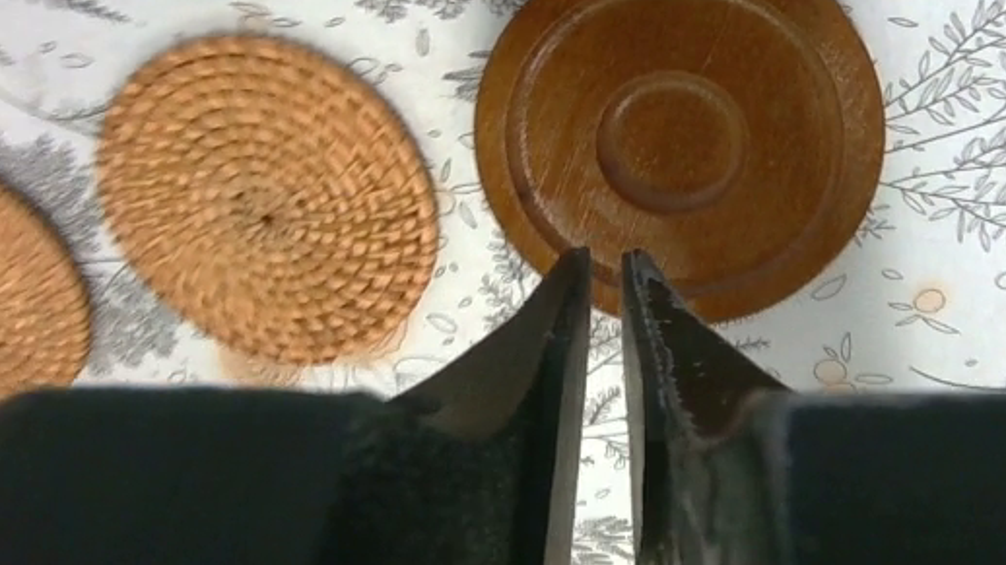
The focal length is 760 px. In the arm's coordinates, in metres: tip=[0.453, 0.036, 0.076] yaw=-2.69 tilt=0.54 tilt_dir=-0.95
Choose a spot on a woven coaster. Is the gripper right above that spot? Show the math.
Woven coaster: pixel (267, 191)
Spot straight below the gripper: (631, 161)
Gap right in the picture ≈ -0.109 m
Gap up in the picture ≈ -0.014 m
Picture right, in the arm's axes = (cos(yaw), sin(yaw)) = (cos(-2.69), sin(-2.69)) = (-0.900, -0.436)
Picture up, in the arm's axes = (-sin(yaw), cos(yaw)) = (0.436, -0.900)
Move = gap right * picture right + gap up * picture up = -0.109 * (-0.900, -0.436) + (-0.014) * (0.436, -0.900) = (0.092, 0.060) m
Target = tip + move = (0.453, 0.036) + (0.092, 0.060) = (0.545, 0.096) m
Distance to move = sqrt(0.092^2 + 0.060^2) = 0.110 m
Lined up (within 0.02 m)? 0.110 >= 0.02, so no
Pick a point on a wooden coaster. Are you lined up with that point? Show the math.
Wooden coaster: pixel (682, 101)
Spot straight below the gripper: (631, 161)
Gap right in the picture ≈ 0.014 m
Gap up in the picture ≈ 0.018 m
Picture right, in the arm's axes = (cos(yaw), sin(yaw)) = (cos(-2.69), sin(-2.69)) = (-0.900, -0.436)
Picture up, in the arm's axes = (-sin(yaw), cos(yaw)) = (0.436, -0.900)
Move = gap right * picture right + gap up * picture up = 0.014 * (-0.900, -0.436) + 0.018 * (0.436, -0.900) = (-0.005, -0.022) m
Target = tip + move = (0.453, 0.036) + (-0.005, -0.022) = (0.448, 0.014) m
Distance to move = sqrt((-0.005)^2 + (-0.022)^2) = 0.023 m
Lined up (within 0.02 m)? 0.023 >= 0.02, so no
